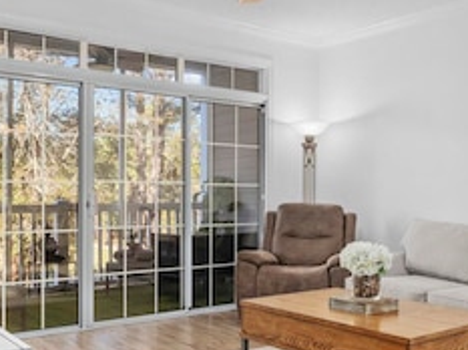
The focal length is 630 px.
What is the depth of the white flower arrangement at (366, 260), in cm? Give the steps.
Opposite edges: (339, 258), (392, 258)
Real span ≈ 27.4 cm
Apparent span = 392 - 339 = 53 px
Distance = focal length * real span / apparent span = 630 * 27.4 / 53 = 325.7 cm
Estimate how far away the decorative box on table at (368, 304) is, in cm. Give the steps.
Opposite edges: (329, 305), (398, 306)
Real span ≈ 34.6 cm
Apparent span = sqrt((398 - 329)^2 + (306 - 305)^2) = 69 px
Distance = focal length * real span / apparent span = 630 * 34.6 / 69 = 315.9 cm
